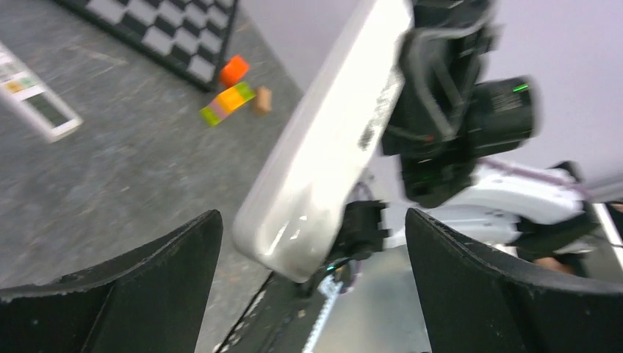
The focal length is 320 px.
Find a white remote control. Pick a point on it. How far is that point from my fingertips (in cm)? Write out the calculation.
Where the fingertips would meet: pixel (312, 217), depth ~ 14.9 cm
White remote control: pixel (26, 95), depth ~ 32.8 cm
Ahead = object depth - fingertip depth = 32.8 - 14.9 = 17.9 cm
Right of the fingertips ~ -30.0 cm
Down from the fingertips ~ -10.4 cm
Total distance = sqrt(ahead**2 + right**2 + down**2) = sqrt(17.9**2 + (-30.0)**2 + (-10.4)**2) = 36.4 cm
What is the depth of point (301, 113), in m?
0.115
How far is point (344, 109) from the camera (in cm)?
11.5
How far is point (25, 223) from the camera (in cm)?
30.5
